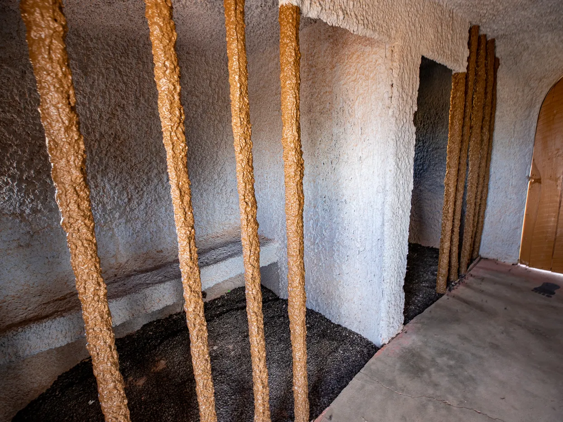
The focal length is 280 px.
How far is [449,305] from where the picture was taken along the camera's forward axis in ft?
9.38

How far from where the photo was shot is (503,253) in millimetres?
3725

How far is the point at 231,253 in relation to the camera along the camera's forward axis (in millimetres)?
2711

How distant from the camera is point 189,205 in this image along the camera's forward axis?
3.58 feet

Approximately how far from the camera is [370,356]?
2.27 meters

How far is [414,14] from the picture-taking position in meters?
2.01

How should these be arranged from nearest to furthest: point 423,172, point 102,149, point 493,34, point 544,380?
point 544,380 → point 102,149 → point 493,34 → point 423,172

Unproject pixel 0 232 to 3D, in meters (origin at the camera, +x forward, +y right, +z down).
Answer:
(2.00, -2.04, 0.16)

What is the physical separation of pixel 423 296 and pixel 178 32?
3573mm

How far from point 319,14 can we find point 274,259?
2265mm

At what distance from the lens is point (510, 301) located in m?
2.87

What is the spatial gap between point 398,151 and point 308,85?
3.38 feet

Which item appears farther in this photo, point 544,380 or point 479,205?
point 479,205

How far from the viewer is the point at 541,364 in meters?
2.07

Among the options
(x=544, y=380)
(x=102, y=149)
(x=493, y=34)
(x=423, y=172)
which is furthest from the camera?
(x=423, y=172)

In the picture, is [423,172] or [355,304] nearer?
[355,304]

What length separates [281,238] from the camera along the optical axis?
303cm

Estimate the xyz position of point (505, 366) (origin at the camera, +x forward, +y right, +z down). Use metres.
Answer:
(2.07, 1.68, 1.16)

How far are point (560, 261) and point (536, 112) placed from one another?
5.98 feet

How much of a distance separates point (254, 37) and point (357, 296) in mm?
2532

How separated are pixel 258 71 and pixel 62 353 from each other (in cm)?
317

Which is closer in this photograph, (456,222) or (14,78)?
(14,78)

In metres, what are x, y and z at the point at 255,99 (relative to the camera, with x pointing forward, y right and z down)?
(3.05, -0.28, -1.23)
